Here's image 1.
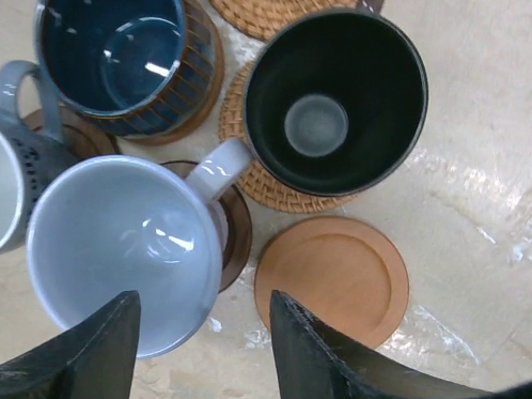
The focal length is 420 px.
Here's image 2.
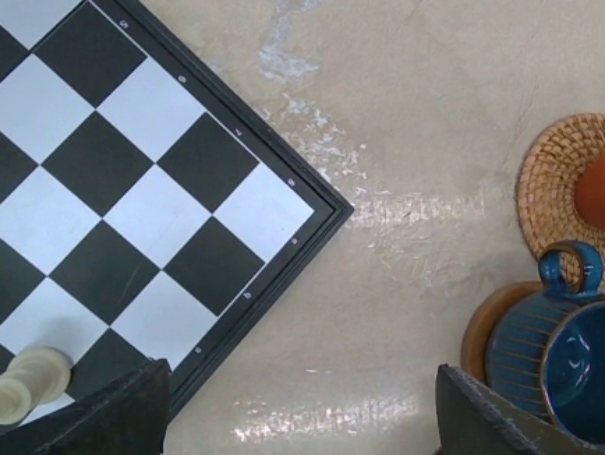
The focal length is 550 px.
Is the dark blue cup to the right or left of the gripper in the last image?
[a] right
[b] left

a

